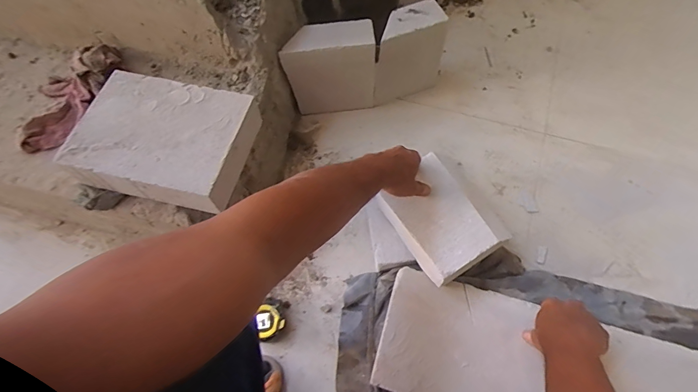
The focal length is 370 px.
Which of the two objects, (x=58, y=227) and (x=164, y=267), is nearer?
(x=164, y=267)

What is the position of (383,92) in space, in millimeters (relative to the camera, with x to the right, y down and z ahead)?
(83, -248, 876)

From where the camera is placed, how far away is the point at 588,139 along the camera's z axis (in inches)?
32.87

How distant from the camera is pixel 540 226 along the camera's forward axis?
75.3cm

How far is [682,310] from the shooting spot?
26.15 inches

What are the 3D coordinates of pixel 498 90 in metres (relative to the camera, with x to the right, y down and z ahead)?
(0.371, -0.262, 0.909)

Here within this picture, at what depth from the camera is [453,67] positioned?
37.06 inches

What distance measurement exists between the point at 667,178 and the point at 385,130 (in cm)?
59.6

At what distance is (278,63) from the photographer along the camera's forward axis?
756 millimetres

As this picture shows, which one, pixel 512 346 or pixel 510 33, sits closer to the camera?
pixel 512 346

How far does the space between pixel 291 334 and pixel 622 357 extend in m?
0.55

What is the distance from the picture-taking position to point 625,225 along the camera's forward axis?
29.08 inches

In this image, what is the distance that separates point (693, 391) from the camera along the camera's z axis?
1.795 ft

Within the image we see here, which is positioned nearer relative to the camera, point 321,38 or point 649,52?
point 321,38

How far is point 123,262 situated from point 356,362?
1.678 ft

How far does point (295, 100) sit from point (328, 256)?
379 millimetres

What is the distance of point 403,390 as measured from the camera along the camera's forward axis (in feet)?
1.87

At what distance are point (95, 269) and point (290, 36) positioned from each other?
0.66 m

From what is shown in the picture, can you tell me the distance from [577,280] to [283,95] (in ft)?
2.31

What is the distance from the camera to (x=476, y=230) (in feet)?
1.97

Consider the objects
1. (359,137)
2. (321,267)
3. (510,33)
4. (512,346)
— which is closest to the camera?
(512,346)

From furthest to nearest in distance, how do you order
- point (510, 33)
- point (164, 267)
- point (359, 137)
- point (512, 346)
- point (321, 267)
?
point (510, 33), point (359, 137), point (321, 267), point (512, 346), point (164, 267)

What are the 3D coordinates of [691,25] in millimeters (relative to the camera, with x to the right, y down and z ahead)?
(880, -438, 941)
